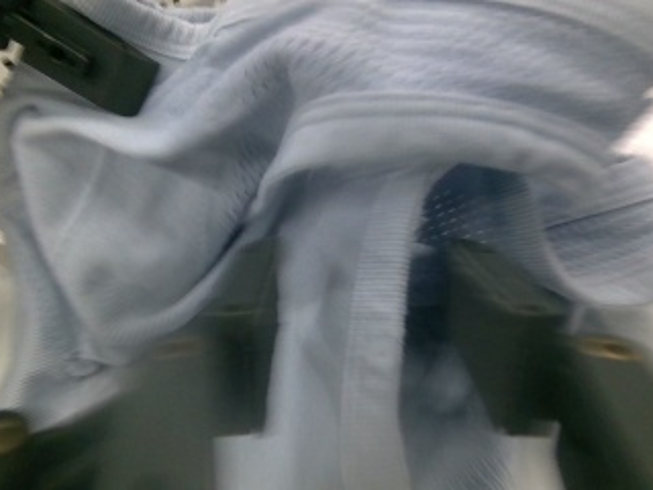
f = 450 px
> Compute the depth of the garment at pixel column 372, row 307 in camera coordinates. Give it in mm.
~90 millimetres.
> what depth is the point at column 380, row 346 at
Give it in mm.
~88 millimetres.
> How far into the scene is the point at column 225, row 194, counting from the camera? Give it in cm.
~15.4 centimetres.
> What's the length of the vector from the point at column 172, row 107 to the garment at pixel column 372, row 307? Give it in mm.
~108 millimetres.
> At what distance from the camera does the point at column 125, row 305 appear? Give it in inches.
~5.8 inches.
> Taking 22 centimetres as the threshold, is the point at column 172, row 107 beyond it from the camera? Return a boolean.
False
